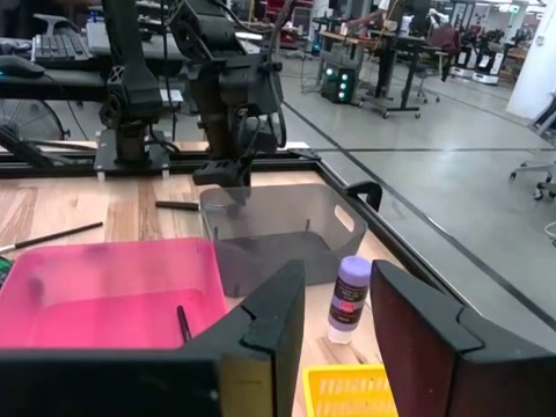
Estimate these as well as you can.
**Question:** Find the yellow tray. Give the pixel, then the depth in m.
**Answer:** [351, 393], 0.317 m

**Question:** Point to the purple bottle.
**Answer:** [346, 297]

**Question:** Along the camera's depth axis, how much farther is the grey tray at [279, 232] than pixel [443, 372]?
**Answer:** Something like 0.525 m.

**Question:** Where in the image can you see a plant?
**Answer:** I can't tell, because I don't see any plant.

